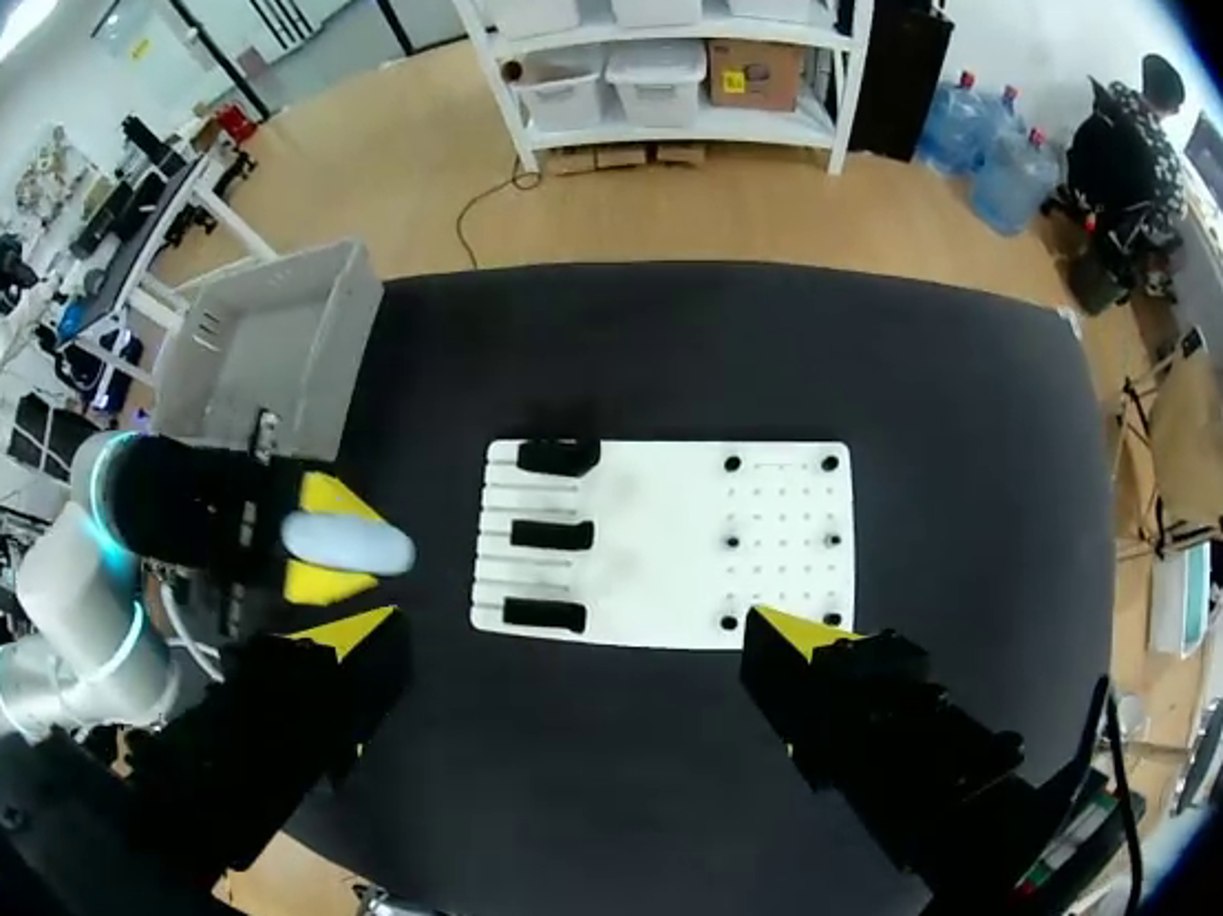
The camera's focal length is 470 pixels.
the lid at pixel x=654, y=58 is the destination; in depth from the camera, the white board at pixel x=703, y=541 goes farther
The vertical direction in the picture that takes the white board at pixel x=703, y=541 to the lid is up.
